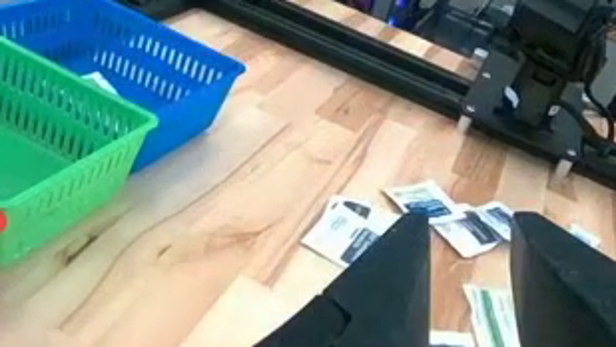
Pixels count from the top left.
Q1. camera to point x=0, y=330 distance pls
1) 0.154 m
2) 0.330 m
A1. 2

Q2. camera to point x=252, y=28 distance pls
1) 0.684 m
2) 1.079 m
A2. 1

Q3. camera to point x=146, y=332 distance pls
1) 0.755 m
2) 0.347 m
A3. 2

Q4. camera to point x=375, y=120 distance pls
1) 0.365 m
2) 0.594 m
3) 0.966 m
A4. 2

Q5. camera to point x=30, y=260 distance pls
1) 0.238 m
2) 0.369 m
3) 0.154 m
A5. 2

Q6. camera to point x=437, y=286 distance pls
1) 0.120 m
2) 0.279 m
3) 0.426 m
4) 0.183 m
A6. 3

